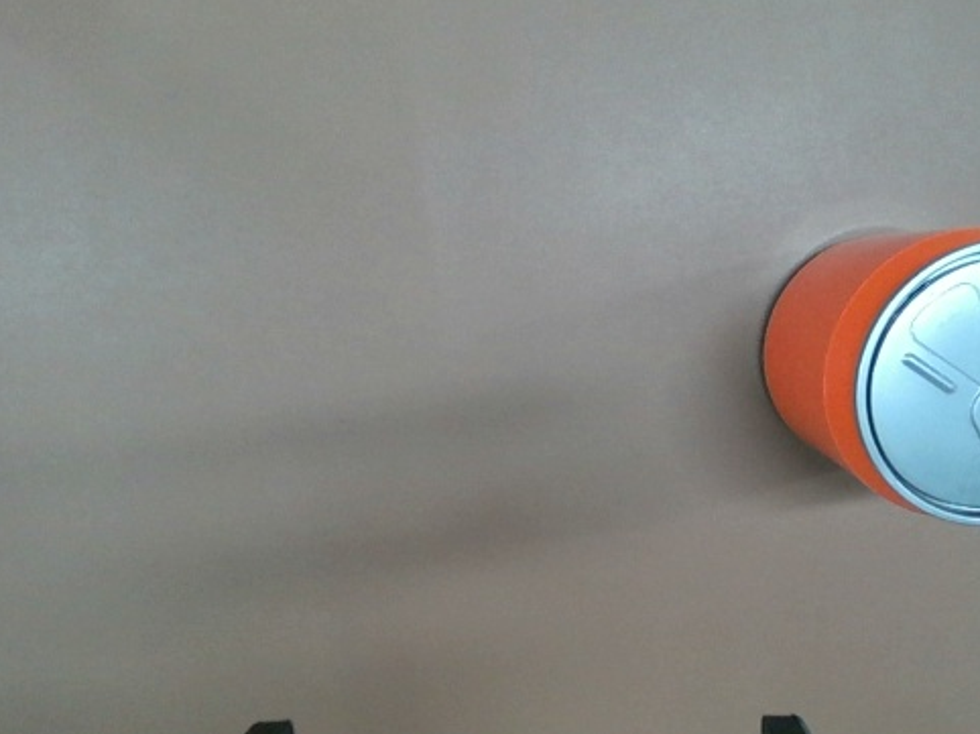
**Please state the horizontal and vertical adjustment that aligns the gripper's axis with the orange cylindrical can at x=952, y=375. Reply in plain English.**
To point right at the orange cylindrical can at x=952, y=375, I need to shift 0.220 m to the right and 0.065 m up.

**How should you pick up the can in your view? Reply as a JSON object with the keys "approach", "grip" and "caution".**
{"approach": "move right to bring the whole can into view, then come down over it", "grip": "close the fingers on opposite sides of its body", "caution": "squeeze gently so the can isn't dented, and keep it upright"}

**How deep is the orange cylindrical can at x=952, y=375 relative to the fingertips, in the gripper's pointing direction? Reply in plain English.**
The approach depth from the fingertips to the orange cylindrical can at x=952, y=375 is about 0.281 m.

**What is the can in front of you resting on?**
A plain greyish-brown surface

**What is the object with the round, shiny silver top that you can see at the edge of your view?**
It is a drink can, seen from above and partly cut off by the edge of the view.

